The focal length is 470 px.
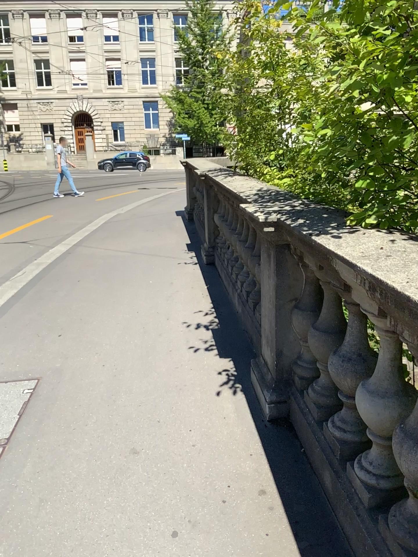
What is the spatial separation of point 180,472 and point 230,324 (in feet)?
5.81

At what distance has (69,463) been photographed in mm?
2135

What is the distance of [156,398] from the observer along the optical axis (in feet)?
8.66

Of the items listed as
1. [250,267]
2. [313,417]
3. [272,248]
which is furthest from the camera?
[250,267]

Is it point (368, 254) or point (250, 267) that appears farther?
point (250, 267)

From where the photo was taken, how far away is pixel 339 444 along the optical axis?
5.88 ft

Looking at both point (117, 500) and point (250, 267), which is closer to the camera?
point (117, 500)

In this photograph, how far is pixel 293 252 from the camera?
2.22m

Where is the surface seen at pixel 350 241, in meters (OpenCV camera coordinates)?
(0.45, -0.11, 1.50)

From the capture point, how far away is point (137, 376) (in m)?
2.91

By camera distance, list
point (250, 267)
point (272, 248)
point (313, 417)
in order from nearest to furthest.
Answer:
point (313, 417)
point (272, 248)
point (250, 267)

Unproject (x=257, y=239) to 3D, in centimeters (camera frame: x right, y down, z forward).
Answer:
(27, -22, 268)

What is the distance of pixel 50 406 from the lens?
103 inches

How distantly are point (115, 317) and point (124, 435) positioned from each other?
172 cm

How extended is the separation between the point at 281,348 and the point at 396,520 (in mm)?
1073

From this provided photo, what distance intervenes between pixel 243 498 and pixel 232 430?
17.9 inches

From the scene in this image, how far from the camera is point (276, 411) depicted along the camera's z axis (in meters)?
2.33

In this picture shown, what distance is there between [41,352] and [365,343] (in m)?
2.42

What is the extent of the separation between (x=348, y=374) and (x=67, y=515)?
1.22 m

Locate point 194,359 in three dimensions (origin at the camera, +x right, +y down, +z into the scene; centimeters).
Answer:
(-11, 55, 313)

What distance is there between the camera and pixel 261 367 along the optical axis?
2617 mm

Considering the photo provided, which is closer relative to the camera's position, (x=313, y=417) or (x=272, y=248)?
(x=313, y=417)

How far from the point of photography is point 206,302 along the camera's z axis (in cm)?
426
